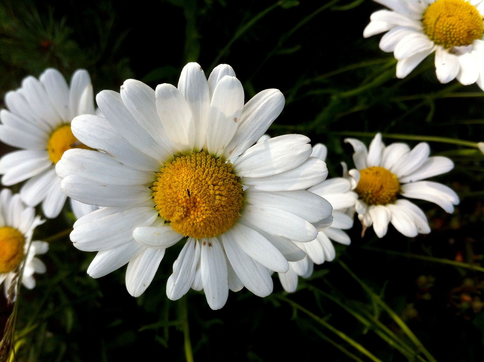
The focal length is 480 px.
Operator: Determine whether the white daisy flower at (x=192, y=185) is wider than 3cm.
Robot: yes
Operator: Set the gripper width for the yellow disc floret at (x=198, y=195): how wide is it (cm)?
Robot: 1.8
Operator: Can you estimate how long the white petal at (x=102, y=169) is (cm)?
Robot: 1.8
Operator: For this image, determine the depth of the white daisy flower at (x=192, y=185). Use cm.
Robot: 9.3
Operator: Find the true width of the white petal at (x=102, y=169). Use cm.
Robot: 0.6
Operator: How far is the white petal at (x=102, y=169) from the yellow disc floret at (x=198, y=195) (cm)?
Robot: 1.9
